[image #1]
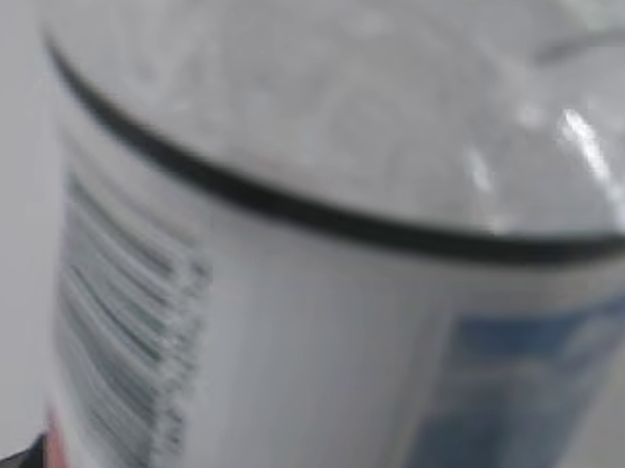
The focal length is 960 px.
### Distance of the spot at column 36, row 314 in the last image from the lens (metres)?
about 0.308 m

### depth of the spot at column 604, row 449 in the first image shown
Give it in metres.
about 0.251 m

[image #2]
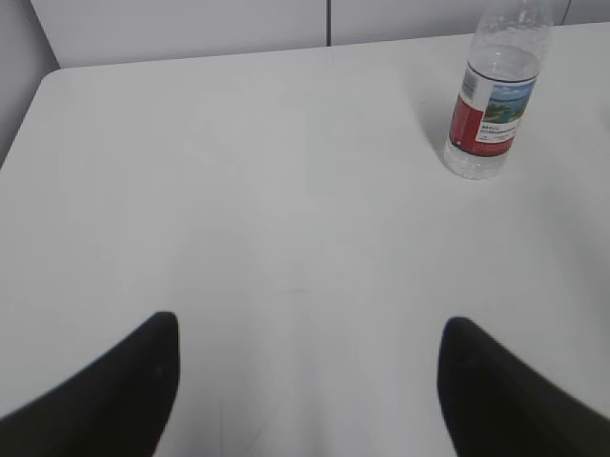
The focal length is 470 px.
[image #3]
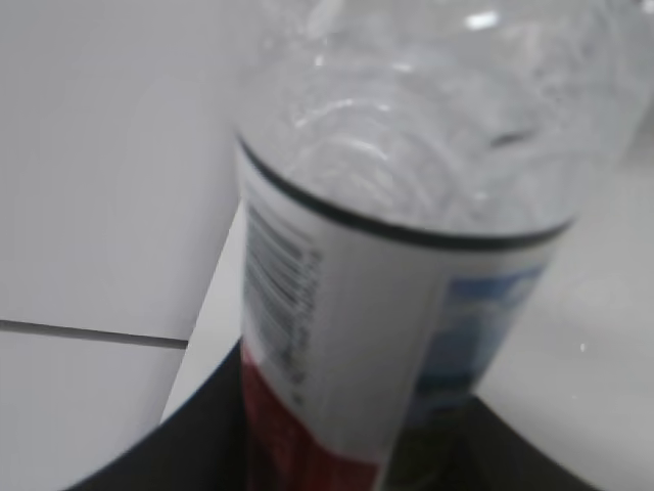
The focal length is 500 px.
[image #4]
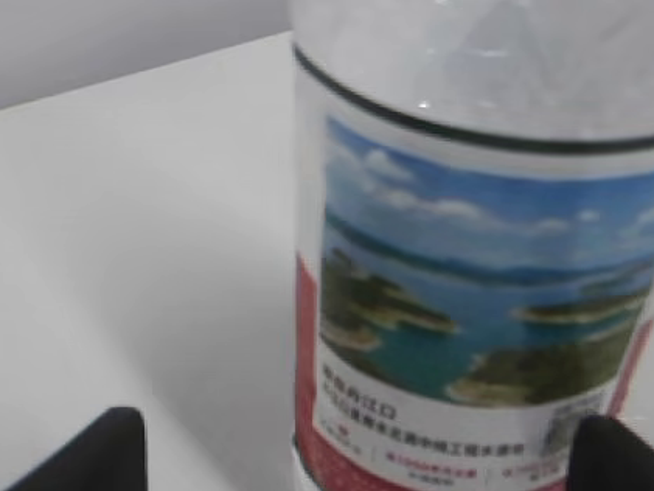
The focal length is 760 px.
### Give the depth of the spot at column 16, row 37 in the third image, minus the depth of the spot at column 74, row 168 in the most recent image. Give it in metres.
-0.047 m

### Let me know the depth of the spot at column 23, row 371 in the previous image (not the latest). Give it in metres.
about 0.286 m

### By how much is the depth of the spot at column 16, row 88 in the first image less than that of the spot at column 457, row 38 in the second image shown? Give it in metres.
0.390 m

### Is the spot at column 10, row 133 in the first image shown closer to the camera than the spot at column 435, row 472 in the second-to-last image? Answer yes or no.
no

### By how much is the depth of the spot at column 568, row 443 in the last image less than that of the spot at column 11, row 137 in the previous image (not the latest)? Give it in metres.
0.137 m

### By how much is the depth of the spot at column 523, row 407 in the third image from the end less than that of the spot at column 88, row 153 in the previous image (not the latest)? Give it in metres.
0.207 m

